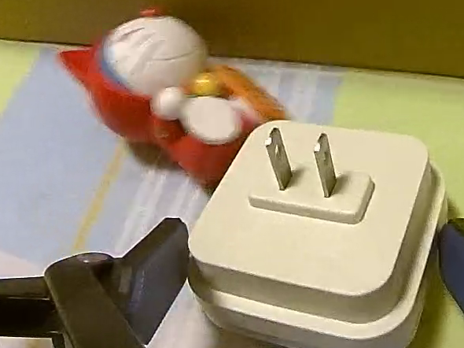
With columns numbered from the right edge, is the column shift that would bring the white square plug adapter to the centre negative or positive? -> Positive.
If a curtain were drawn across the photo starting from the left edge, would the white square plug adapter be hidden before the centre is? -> No.
